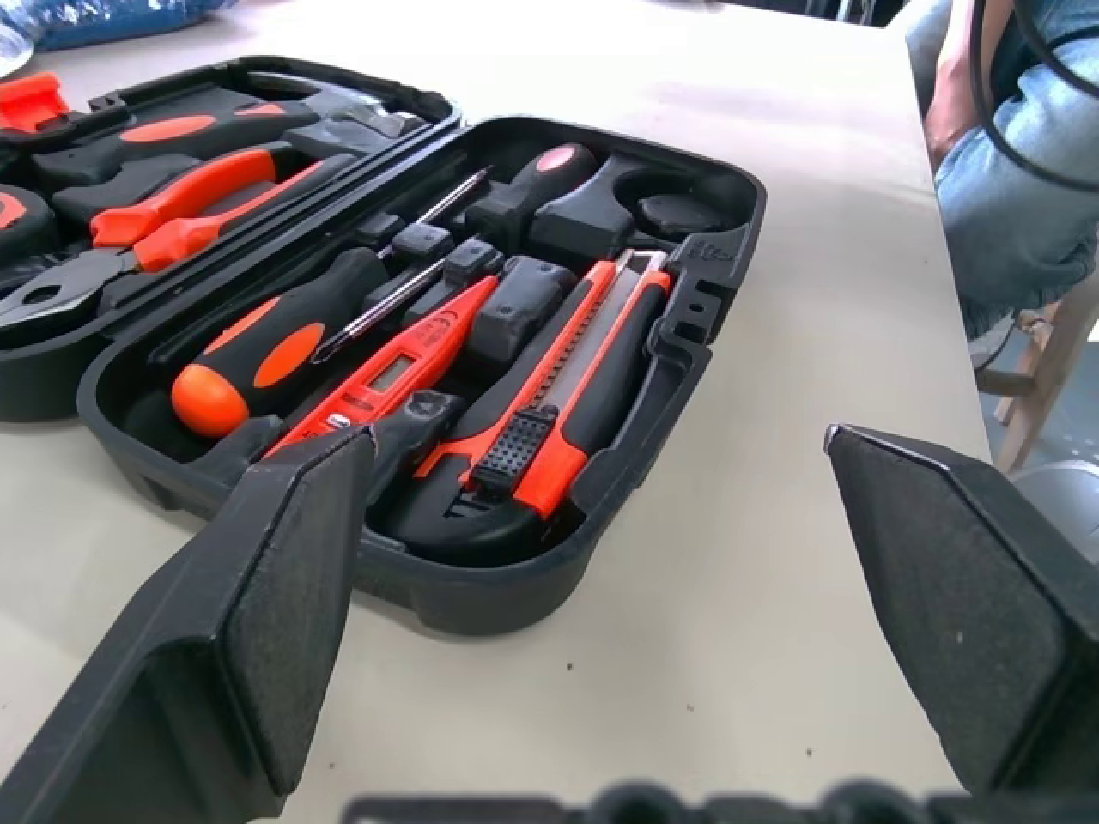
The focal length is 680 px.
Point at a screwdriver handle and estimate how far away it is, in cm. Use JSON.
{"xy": [246, 369], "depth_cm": 18.7}
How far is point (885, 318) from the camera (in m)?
0.268
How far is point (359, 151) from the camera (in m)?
0.292
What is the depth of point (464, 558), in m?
0.156
